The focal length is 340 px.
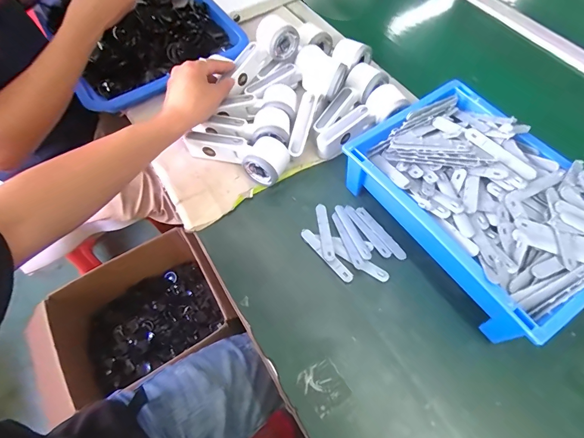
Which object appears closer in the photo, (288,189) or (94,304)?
(288,189)

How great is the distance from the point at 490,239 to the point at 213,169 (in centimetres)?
39.4

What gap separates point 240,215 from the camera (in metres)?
0.51

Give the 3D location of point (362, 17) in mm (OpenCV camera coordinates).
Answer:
(166, -471, 802)

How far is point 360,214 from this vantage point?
0.50 meters

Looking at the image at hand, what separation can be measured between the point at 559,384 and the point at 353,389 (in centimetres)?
23.1

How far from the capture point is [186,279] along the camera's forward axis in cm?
105.9

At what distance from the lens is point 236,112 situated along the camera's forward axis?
0.57 m

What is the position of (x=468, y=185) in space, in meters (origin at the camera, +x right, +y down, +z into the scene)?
(0.216, -0.041, 0.420)

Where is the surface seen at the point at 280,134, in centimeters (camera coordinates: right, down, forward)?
(-1.8, -12.9, 52.6)

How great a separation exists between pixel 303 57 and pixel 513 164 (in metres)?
0.38

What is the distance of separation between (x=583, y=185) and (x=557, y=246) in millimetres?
90

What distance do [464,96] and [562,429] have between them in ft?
1.38

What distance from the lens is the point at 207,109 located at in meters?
0.51

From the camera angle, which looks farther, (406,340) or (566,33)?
(566,33)

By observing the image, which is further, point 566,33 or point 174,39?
point 566,33

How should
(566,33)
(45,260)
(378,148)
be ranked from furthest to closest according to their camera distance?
(566,33), (45,260), (378,148)

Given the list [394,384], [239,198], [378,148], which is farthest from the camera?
[239,198]

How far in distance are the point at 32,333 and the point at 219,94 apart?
0.84 m

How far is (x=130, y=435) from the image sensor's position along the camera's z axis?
44.9 centimetres

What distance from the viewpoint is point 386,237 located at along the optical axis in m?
0.48

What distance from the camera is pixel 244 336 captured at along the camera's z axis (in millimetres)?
648

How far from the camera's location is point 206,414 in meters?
0.51
